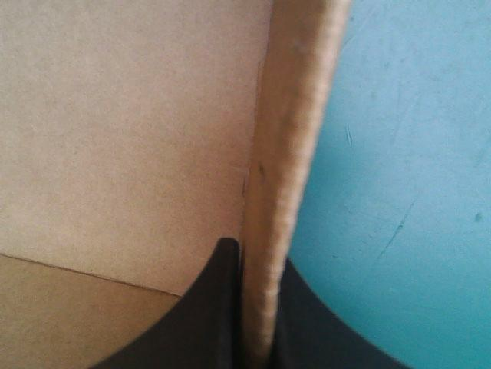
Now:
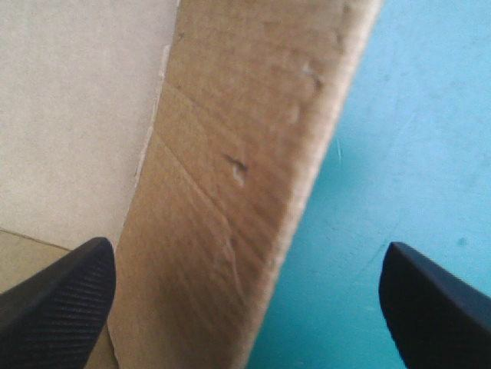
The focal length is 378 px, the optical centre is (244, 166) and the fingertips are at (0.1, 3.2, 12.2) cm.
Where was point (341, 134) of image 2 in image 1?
[349, 120]
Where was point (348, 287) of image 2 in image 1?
[370, 269]
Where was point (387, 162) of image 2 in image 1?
[396, 144]
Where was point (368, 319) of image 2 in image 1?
[394, 301]
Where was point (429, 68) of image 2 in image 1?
[426, 52]
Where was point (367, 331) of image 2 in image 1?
[393, 313]
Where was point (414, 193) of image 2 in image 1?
[425, 172]
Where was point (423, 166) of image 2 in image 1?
[431, 145]
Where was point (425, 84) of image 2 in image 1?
[424, 68]
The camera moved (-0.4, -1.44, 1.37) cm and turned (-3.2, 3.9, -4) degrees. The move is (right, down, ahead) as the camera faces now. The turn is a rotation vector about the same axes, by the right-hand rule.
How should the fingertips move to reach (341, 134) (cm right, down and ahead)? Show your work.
Same point in image 1: (349, 120)
Lens distortion: small
With the camera's turn undone = (349, 120) rotated by (3.2, -3.9, 4) degrees = (326, 106)
Shift in y = 106 - 134 = -28 px
Pixels from centre = 106 - 166 = -60 px
Depth = (focal length * move down - pixels from centre * move ahead) / shift = (378 * (-1.44) - (-60) * 1.37) / (-28) = (-544.32 - (-82.2)) / (-28) = -462.12 / (-28) = 16.5 cm
Right of the camera = (x - centre x) * depth / focal length = (341 - 244) * 16.5 / 378 = 4.2 cm
Down from the camera = (y - centre y) * depth / focal length = (134 - 166) * 16.5 / 378 = -1.4 cm
Offset = (right, down, depth) - fingertips = (4.2, -1.4, 16.5) - (0.1, 3.2, 12.2) = (4.1, -4.6, 4.3) cm
If I closed now, would that point be between the fingertips? no
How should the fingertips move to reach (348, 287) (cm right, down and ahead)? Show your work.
Same point in image 1: (370, 269)
Lens distortion: small
With the camera's turn undone = (370, 269) rotated by (3.2, -3.9, 4) degrees = (334, 252)
Shift in y = 252 - 287 = -35 px
Pixels from centre = 252 - 166 = 86 px
Depth = (focal length * move down - pixels from centre * move ahead) / shift = (378 * (-1.44) - 86 * 1.37) / (-35) = (-544.32 - 117.82) / (-35) = -662.14 / (-35) = 18.9 cm
Right of the camera = (x - centre x) * depth / focal length = (348 - 244) * 18.9 / 378 = 5.2 cm
Down from the camera = (y - centre y) * depth / focal length = (287 - 166) * 18.9 / 378 = 6.0 cm
Offset = (right, down, depth) - fingertips = (5.2, 6.0, 18.9) - (0.1, 3.2, 12.2) = (5.1, 2.8, 6.7) cm
If I closed now, would that point be between the fingertips? no
